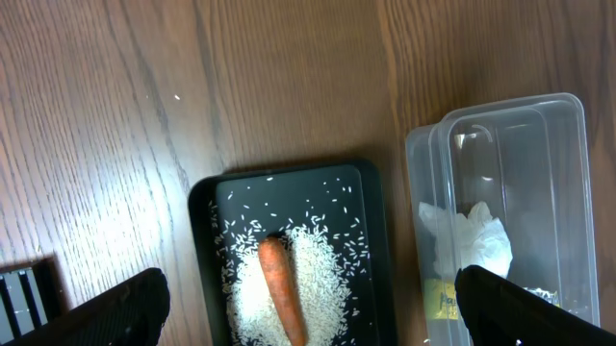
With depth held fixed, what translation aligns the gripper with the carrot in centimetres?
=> 3.0 centimetres left, 19.2 centimetres down
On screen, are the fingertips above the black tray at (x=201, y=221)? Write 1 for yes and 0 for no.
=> 0
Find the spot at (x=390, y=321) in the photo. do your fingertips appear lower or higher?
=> higher
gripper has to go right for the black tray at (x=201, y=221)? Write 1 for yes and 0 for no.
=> 0
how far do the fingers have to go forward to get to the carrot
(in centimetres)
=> about 16.1 centimetres
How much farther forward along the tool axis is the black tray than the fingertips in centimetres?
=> about 19.7 centimetres
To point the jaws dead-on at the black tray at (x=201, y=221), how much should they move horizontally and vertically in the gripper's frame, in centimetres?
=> 11.2 centimetres left, 11.4 centimetres down
